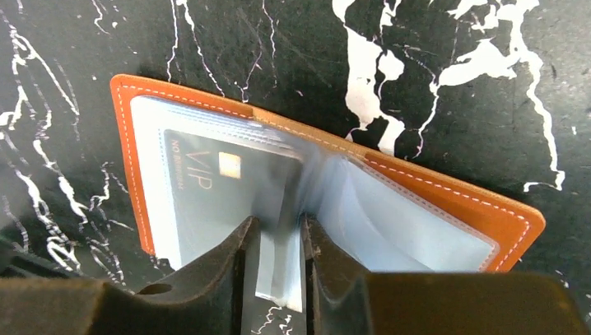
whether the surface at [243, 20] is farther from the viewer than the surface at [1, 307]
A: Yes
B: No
A
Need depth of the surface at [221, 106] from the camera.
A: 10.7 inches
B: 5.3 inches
B
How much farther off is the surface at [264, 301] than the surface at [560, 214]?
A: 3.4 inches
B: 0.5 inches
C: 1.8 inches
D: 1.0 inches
A
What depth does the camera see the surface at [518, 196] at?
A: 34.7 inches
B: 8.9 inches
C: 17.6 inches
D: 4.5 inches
D
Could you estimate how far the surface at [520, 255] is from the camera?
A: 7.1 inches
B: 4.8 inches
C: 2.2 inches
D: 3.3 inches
B
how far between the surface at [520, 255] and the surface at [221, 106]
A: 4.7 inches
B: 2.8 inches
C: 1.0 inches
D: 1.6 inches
A
